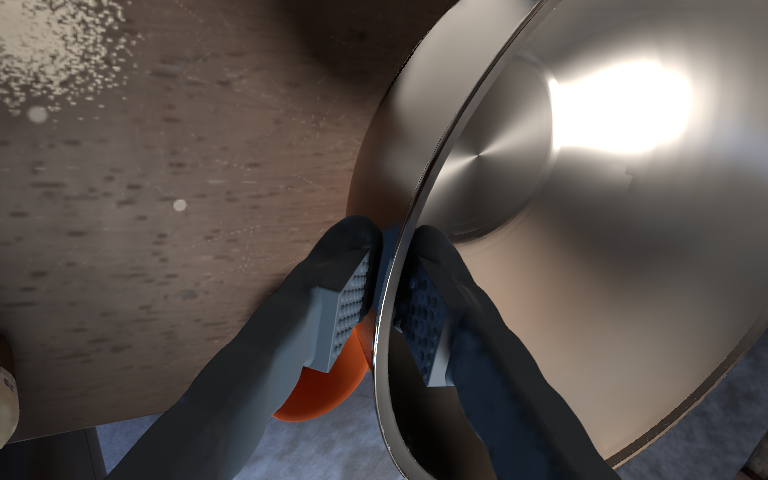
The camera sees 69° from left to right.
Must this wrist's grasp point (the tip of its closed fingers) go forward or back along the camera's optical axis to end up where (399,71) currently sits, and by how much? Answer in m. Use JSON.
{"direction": "forward", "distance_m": 0.022}

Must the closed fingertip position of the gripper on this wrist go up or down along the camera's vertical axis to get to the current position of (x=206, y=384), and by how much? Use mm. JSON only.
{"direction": "down", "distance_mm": 18}

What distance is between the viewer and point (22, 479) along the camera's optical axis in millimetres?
710

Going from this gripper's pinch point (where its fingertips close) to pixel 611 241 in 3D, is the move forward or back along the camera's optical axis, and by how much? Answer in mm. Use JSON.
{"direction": "forward", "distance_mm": 166}

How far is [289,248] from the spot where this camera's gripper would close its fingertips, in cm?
24.2

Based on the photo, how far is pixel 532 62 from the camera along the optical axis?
11.74 inches

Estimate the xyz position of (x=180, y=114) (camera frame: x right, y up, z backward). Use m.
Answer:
(-0.117, 0.072, -0.324)

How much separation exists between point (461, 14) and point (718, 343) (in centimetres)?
24.0

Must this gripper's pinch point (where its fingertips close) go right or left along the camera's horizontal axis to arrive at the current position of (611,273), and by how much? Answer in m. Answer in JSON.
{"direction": "right", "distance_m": 0.138}

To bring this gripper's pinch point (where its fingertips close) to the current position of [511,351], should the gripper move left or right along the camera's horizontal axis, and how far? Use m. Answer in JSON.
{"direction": "right", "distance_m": 0.028}

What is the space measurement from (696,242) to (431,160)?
0.815 feet

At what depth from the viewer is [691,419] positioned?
92.25 inches

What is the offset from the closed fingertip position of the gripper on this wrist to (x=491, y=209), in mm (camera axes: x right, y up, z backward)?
(64, 26, -159)

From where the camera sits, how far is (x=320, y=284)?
13.5 centimetres

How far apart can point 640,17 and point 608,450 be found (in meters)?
0.216

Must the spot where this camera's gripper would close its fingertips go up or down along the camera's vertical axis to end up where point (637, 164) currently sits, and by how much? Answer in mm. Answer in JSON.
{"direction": "up", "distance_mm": 52}

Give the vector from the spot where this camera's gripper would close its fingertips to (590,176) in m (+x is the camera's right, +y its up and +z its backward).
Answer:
(0.124, 0.046, -0.161)

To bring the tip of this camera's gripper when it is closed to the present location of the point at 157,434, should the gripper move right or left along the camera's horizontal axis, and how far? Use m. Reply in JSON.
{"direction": "left", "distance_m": 0.036}

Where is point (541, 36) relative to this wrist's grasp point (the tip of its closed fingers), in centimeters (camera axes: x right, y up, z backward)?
(7.8, 11.0, -10.5)

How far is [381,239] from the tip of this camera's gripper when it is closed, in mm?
16
